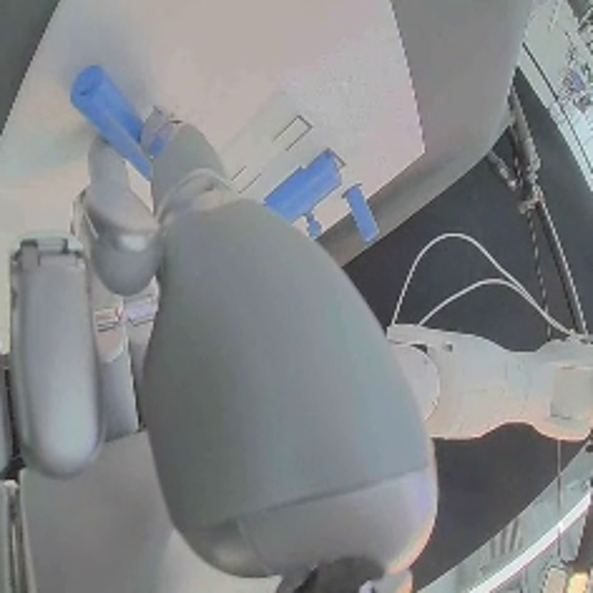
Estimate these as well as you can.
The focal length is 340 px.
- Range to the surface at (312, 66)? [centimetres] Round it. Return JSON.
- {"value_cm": 15}
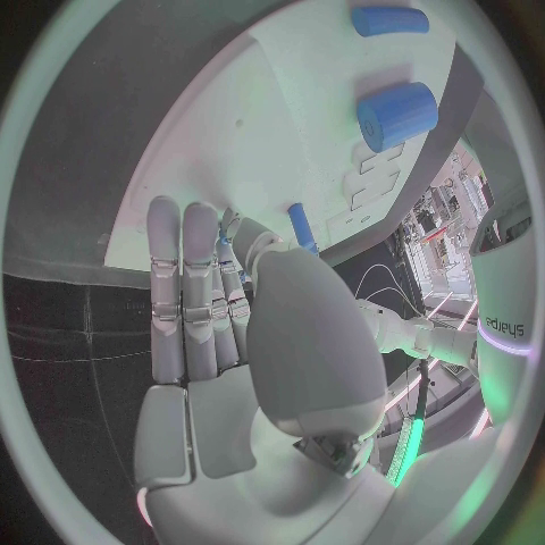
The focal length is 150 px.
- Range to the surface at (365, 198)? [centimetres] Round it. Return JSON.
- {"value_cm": 16}
